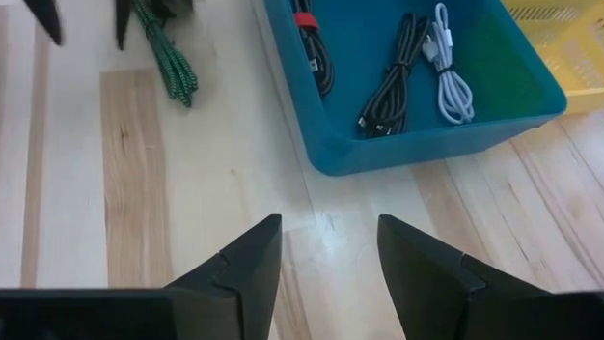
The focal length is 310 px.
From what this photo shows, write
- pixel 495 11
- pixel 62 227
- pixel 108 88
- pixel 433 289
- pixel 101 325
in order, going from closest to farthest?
pixel 101 325 → pixel 433 289 → pixel 62 227 → pixel 108 88 → pixel 495 11

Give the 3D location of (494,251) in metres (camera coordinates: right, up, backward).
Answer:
(0.149, -0.063, -0.241)

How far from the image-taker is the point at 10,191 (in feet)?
0.636

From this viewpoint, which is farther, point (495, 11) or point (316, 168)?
point (495, 11)

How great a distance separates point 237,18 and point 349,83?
4.73 inches

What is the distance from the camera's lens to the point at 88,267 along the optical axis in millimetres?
185

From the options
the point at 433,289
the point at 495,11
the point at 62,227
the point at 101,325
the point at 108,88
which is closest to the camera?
the point at 101,325

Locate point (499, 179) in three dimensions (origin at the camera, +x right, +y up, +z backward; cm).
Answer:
(17.1, -0.8, -27.1)

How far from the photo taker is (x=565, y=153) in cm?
29.9

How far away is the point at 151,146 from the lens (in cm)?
22.4

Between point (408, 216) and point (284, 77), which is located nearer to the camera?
point (408, 216)

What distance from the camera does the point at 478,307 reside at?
0.184ft

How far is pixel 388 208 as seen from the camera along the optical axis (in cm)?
23.9

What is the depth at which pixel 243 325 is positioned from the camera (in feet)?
0.201

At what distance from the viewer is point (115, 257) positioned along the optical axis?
19.0cm

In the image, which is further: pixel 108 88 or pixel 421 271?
pixel 108 88

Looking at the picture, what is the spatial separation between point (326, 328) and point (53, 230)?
17.9 cm

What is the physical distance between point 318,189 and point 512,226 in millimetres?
163

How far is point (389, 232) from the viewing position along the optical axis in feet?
0.310

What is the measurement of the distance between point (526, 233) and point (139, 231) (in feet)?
0.957

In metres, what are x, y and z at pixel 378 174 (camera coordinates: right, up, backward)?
(0.061, -0.003, -0.250)

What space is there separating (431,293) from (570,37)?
0.423 m

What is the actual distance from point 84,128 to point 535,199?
0.362 meters
